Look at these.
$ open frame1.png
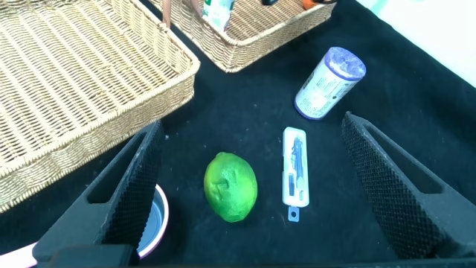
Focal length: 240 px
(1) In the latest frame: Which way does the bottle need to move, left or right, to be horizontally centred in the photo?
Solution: Left
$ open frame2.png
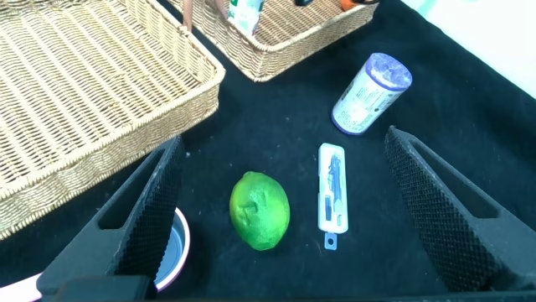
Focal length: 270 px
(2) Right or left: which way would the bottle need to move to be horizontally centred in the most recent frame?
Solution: Left
